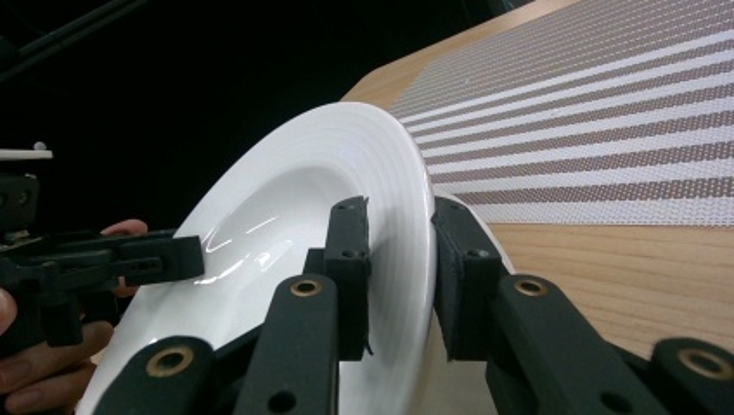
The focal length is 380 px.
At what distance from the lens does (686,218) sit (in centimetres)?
14.4

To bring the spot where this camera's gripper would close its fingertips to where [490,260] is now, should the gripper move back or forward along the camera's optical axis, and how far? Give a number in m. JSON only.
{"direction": "back", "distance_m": 0.039}

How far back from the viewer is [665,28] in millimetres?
246

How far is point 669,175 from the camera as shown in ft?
0.53

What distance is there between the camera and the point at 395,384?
80 mm

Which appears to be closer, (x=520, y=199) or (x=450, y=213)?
(x=450, y=213)

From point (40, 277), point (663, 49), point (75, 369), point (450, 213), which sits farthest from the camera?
point (663, 49)

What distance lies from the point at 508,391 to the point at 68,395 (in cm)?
23.7

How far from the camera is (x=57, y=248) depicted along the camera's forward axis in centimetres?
21.6

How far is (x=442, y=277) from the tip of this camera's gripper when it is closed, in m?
0.03

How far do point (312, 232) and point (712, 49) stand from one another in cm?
24.0

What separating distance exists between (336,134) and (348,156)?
0.061 feet

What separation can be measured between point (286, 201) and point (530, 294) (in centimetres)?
15.2

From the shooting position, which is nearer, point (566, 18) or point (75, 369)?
point (75, 369)

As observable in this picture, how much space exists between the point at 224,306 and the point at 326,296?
156 mm

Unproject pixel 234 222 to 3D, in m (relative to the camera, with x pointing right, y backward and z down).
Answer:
(-0.074, -0.211, 0.008)

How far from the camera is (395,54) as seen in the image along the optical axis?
146.9 centimetres

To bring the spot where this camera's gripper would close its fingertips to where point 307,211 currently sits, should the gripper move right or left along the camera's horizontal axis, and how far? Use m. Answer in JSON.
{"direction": "left", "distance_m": 0.039}

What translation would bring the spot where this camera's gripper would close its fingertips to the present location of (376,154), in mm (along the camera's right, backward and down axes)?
(-5, -24, -28)

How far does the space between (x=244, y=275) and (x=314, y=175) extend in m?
0.07

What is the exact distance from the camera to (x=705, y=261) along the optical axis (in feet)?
0.42

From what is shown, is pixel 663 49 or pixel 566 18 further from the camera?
pixel 566 18

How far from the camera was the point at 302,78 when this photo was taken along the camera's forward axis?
131.9cm

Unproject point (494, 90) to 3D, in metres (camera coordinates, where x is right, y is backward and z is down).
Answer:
(0.111, -0.323, -0.102)

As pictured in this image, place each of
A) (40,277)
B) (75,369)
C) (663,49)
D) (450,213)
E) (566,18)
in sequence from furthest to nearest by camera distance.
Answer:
1. (566,18)
2. (663,49)
3. (75,369)
4. (40,277)
5. (450,213)

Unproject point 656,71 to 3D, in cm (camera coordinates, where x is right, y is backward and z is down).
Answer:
(17.0, -21.8, -8.0)

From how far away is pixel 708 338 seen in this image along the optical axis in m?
0.11
